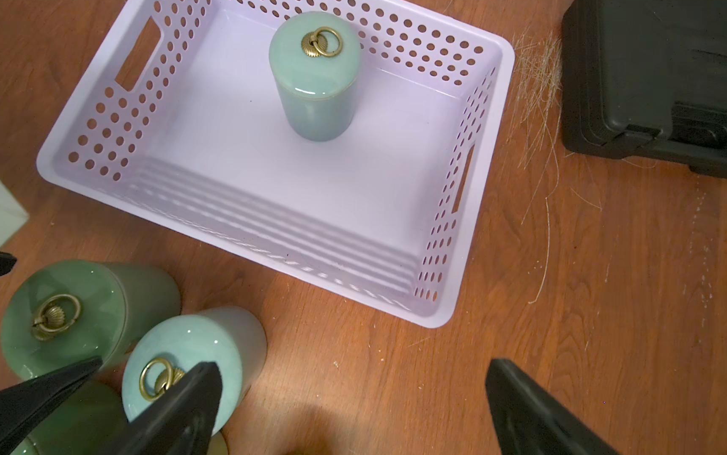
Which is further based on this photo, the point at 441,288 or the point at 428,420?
the point at 428,420

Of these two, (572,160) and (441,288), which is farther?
(572,160)

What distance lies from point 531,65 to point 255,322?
427 millimetres

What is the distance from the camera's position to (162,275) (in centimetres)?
26.5

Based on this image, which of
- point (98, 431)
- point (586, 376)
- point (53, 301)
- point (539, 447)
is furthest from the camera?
point (586, 376)

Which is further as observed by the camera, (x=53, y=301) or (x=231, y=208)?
(x=231, y=208)

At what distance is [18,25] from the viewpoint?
0.298 m

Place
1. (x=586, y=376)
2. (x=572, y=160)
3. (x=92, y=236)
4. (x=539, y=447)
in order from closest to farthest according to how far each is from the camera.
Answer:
(x=539, y=447), (x=92, y=236), (x=586, y=376), (x=572, y=160)

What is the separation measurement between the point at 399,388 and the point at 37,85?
0.483m

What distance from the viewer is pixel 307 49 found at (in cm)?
22.6

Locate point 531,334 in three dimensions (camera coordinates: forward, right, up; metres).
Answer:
(0.308, 0.176, -0.104)

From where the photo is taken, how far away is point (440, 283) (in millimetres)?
234

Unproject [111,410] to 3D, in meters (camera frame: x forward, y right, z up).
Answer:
(0.247, -0.219, -0.148)

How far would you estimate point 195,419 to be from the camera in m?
0.084

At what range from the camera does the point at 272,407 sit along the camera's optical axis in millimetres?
273

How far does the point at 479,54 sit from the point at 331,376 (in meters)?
0.328

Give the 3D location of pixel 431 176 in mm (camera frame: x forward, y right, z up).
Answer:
(321, 75, 54)

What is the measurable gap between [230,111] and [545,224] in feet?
1.226

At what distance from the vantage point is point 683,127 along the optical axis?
0.331 m

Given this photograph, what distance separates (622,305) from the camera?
0.323 m

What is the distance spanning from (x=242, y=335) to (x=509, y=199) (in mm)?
302

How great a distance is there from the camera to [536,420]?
0.256 ft

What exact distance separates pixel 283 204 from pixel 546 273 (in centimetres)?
29.4
